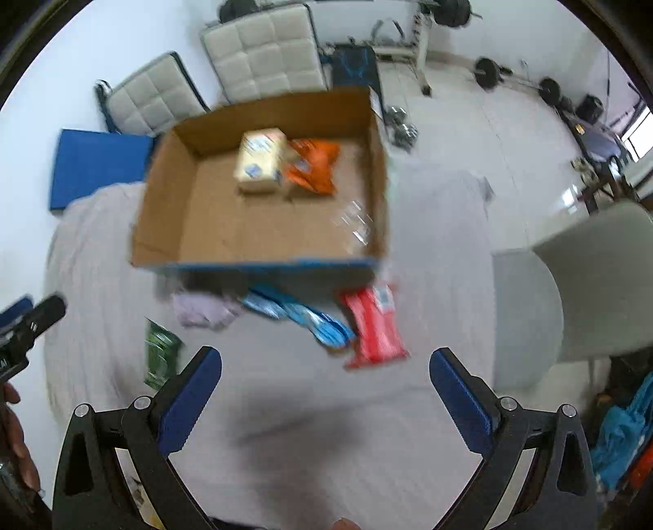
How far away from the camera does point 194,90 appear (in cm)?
62.7

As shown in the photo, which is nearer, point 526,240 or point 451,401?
point 451,401

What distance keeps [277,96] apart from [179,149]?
190 millimetres

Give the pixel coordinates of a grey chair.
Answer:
(571, 281)

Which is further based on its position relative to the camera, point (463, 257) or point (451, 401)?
point (463, 257)

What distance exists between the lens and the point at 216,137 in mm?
349

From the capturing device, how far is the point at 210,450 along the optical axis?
0.29 m

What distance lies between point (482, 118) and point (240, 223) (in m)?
1.67

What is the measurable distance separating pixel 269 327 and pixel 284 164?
24.6 cm

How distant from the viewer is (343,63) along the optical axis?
1103 mm

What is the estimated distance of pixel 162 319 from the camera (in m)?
0.34

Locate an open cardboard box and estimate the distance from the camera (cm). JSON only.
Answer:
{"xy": [212, 228], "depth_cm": 36.1}

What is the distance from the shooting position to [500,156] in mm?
1073

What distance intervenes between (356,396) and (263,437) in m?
0.14

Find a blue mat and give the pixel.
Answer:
[98, 163]

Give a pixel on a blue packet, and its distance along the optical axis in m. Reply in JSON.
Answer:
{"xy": [302, 316], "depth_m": 0.317}

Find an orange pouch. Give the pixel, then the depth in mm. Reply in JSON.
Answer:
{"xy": [314, 167], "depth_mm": 302}

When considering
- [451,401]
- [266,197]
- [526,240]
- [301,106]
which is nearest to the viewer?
[451,401]

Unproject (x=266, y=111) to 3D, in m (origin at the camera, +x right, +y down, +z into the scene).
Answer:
(-0.087, -0.243, 0.304)

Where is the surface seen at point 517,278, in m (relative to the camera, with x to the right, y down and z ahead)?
(0.530, 0.006, 0.545)

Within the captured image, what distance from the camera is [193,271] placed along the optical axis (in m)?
0.35

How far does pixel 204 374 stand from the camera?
8.7 centimetres

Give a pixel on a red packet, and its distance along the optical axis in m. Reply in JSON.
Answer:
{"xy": [374, 326], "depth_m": 0.288}
